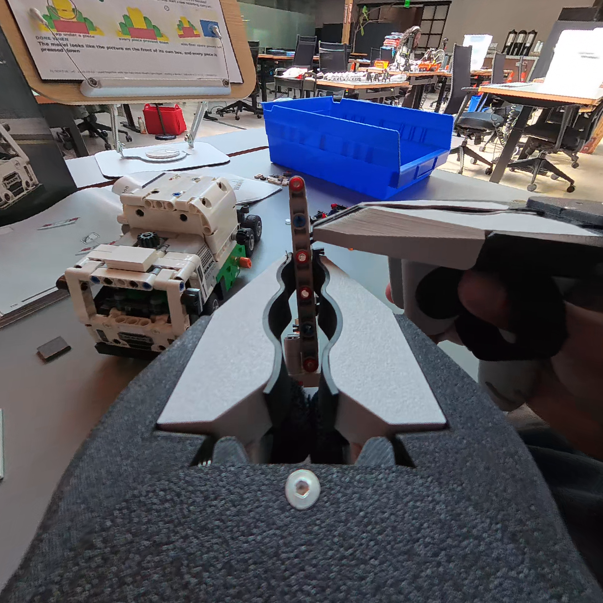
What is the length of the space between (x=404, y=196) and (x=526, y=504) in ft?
1.590

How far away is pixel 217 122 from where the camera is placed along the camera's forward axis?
4.207 metres

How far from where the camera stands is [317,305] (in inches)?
5.23

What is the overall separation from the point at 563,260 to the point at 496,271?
1.9cm

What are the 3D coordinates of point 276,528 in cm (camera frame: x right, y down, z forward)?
(-0.4, 3.5, 4.7)

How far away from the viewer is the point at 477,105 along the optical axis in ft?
9.097

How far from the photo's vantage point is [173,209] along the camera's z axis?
0.198 m

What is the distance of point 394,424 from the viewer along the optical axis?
6.5 centimetres

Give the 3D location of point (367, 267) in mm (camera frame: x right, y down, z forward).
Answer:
(73, -39, 314)

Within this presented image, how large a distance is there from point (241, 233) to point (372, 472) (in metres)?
0.217

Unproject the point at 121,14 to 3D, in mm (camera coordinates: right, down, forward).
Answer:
(-254, -408, 393)

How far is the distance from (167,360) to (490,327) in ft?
0.408

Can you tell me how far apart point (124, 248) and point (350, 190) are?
0.388m

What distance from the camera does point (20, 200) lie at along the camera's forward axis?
35.1 centimetres

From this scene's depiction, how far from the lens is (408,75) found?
3.249 metres

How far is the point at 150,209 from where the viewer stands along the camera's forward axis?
0.658ft

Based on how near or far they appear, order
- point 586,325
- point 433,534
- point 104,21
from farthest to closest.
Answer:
point 104,21, point 586,325, point 433,534

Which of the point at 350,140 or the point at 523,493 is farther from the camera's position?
the point at 350,140

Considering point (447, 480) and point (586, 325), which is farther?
point (586, 325)

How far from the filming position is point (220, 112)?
4531 millimetres

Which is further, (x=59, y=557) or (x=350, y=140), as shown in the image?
(x=350, y=140)

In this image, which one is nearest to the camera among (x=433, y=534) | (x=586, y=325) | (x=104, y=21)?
(x=433, y=534)

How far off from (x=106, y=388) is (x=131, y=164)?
47.8 cm
